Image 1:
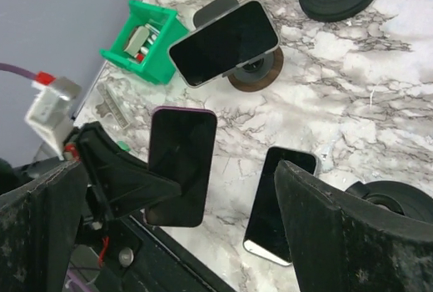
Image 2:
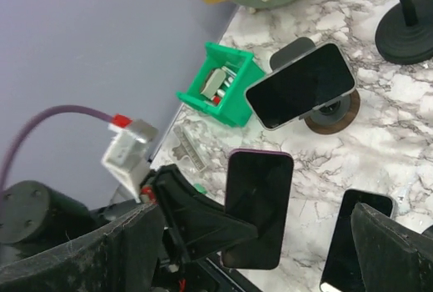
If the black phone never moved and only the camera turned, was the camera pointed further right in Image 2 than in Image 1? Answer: no
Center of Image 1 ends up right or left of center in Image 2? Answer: right
